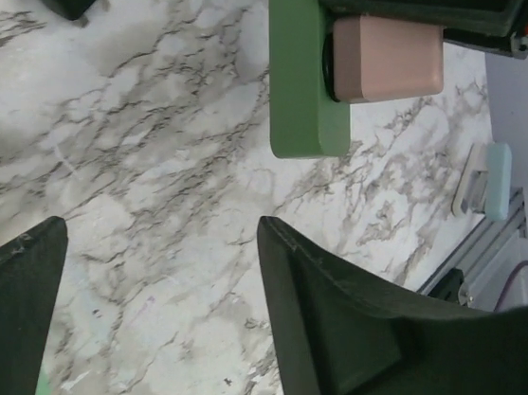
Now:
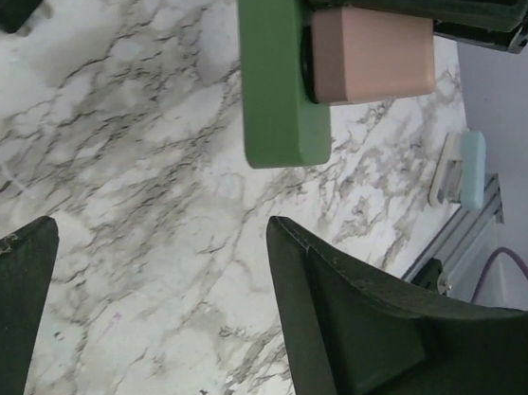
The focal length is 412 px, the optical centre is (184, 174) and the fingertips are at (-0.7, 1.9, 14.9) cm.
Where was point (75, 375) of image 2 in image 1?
[110, 352]
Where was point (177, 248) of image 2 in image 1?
[210, 238]
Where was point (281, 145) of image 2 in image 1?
[301, 138]
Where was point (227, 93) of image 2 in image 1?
[263, 91]
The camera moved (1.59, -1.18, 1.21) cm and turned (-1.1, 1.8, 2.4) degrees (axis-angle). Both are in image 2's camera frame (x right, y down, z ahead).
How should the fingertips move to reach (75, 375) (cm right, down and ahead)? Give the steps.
In image 1: (110, 352)
Lens distortion: small
With the camera's turn undone = (110, 352) rotated by (1.1, -1.8, -2.4) degrees = (105, 347)
Shift in x = 105 - 75 = 30 px
Pixels from centre = 105 - 184 = -79 px
Depth = (focal length * move right - pixels from centre * move ahead) / shift = (412 * 1.59 - (-79) * 1.21) / 30 = (655.08 - (-95.59)) / 30 = 750.67 / 30 = 25.0 cm
Right of the camera = (x - centre x) * depth / focal length = (75 - 184) * 25.0 / 412 = -6.6 cm
Down from the camera = (y - centre y) * depth / focal length = (375 - 174) * 25.0 / 412 = 12.2 cm
Offset = (right, down, depth) - fingertips = (-6.6, 12.2, 25.0) - (-0.7, 1.9, 14.9) = (-5.9, 10.3, 10.1) cm
Would closing now pinch that exact spot? no
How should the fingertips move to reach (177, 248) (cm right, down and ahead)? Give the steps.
In image 1: (210, 238)
Lens distortion: small
With the camera's turn undone = (210, 238) rotated by (1.1, -1.8, -2.4) degrees = (199, 229)
Shift in x = 199 - 177 = 22 px
Pixels from centre = 199 - 184 = 15 px
Depth = (focal length * move right - pixels from centre * move ahead) / shift = (412 * 1.59 - 15 * 1.21) / 22 = (655.08 - 18.15) / 22 = 636.93 / 22 = 29.0 cm
Right of the camera = (x - centre x) * depth / focal length = (177 - 184) * 29.0 / 412 = -0.5 cm
Down from the camera = (y - centre y) * depth / focal length = (248 - 174) * 29.0 / 412 = 5.2 cm
Offset = (right, down, depth) - fingertips = (-0.5, 5.2, 29.0) - (-0.7, 1.9, 14.9) = (0.2, 3.3, 14.1) cm
Would closing now pinch that exact spot? no
